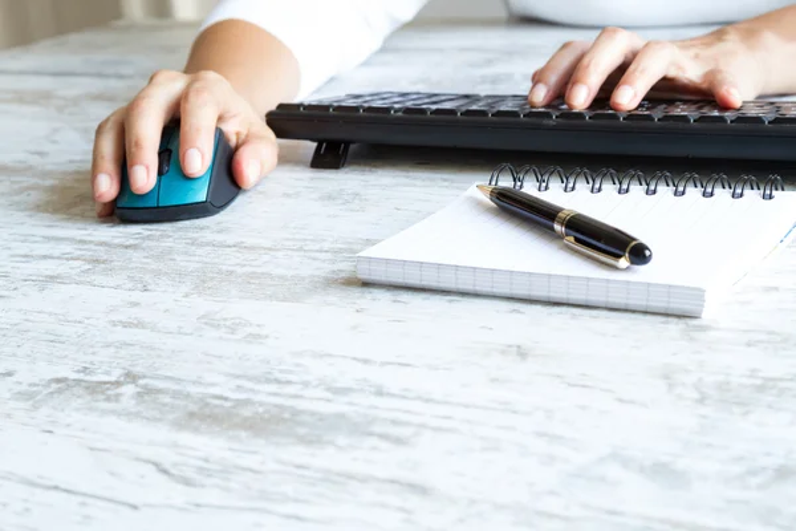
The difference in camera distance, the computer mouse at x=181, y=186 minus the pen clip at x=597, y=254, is 13.8 cm.
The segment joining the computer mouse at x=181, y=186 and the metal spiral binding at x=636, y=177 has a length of 25.9 cm.
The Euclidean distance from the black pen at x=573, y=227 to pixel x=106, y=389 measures 23.2 cm.
